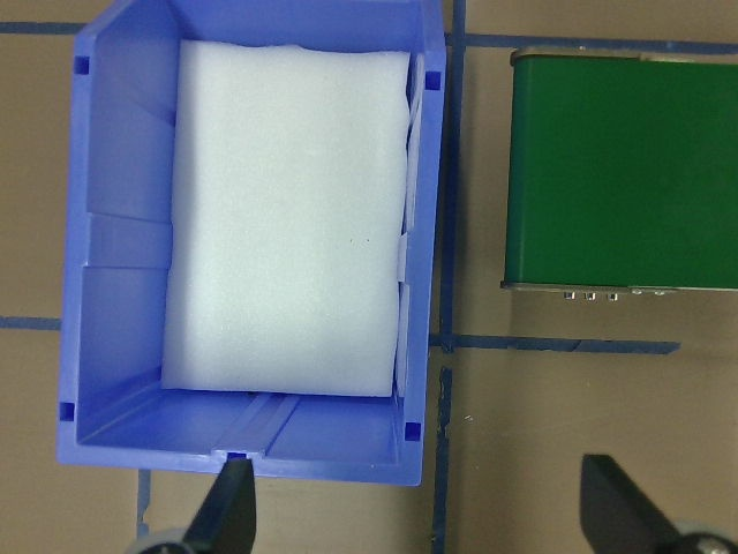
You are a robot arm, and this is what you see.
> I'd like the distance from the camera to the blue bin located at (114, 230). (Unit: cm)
Roughly 31.6 cm
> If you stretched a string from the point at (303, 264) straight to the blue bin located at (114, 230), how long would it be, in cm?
Roughly 12.7 cm
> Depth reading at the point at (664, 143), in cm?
Roughly 34.3 cm
